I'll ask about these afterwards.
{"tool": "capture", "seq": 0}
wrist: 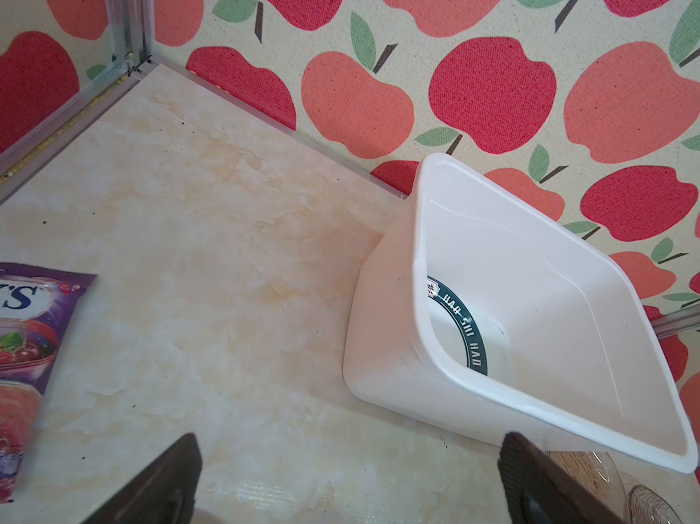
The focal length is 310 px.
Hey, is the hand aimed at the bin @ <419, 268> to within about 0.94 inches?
no
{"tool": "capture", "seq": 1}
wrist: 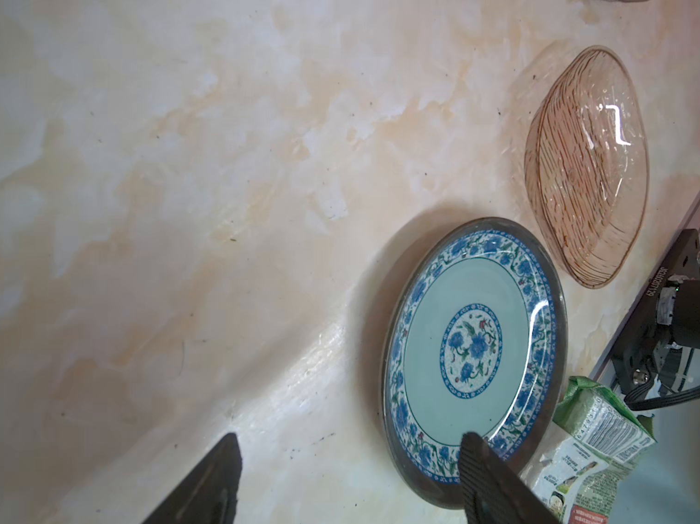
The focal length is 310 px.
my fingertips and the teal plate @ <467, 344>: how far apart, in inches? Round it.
5 inches
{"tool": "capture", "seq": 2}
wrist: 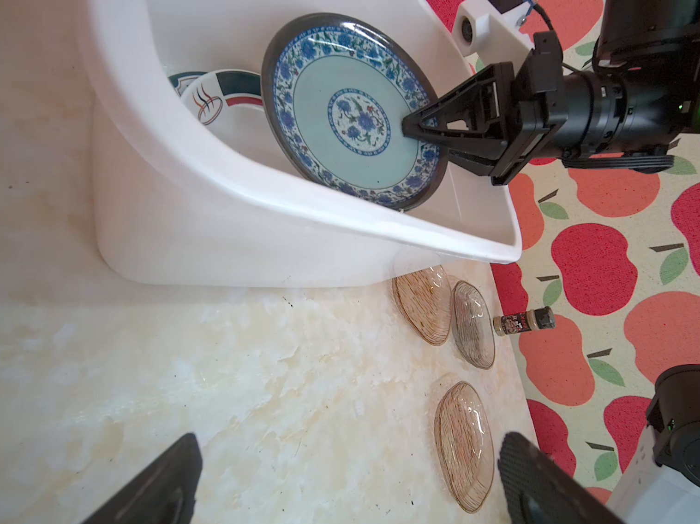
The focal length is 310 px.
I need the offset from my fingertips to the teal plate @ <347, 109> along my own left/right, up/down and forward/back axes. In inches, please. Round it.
0 inches to the left, 3 inches up, 8 inches forward
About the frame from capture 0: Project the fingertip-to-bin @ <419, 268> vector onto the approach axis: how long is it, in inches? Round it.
6 inches
